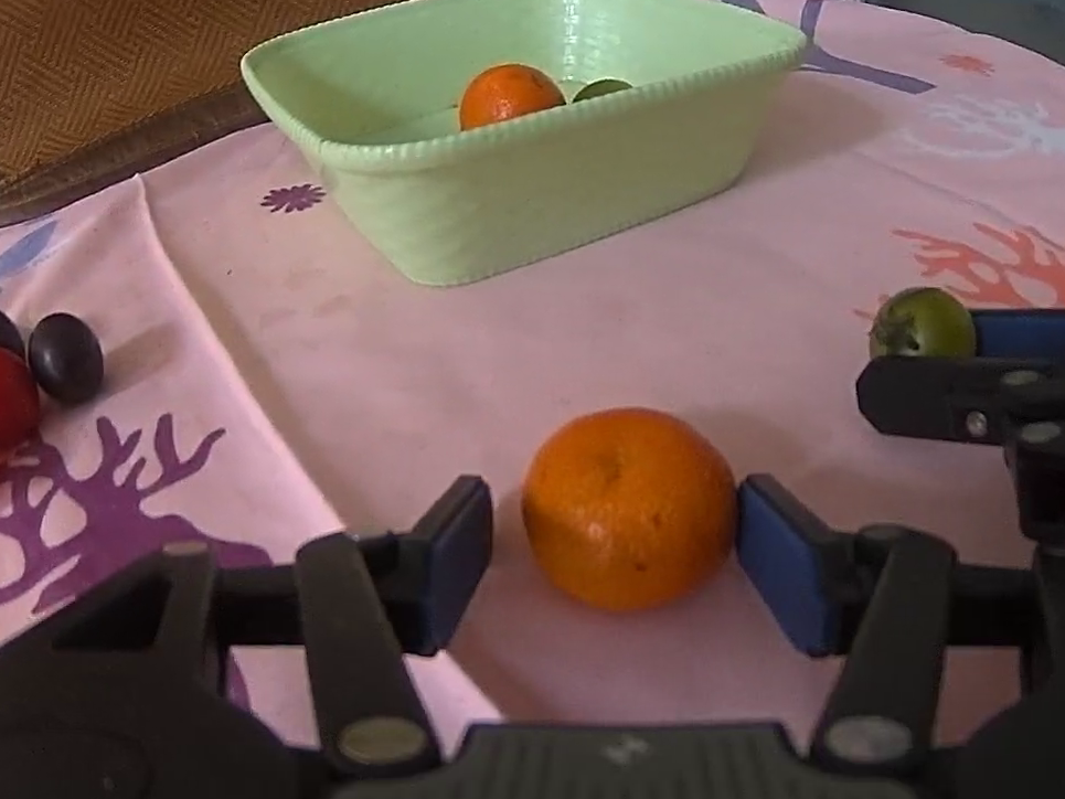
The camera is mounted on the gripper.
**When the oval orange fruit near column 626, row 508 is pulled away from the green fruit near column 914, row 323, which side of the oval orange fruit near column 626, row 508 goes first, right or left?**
left

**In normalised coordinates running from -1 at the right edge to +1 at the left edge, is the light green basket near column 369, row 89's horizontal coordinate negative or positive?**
positive

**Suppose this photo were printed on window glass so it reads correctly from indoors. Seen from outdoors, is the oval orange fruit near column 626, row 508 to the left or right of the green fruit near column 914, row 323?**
right

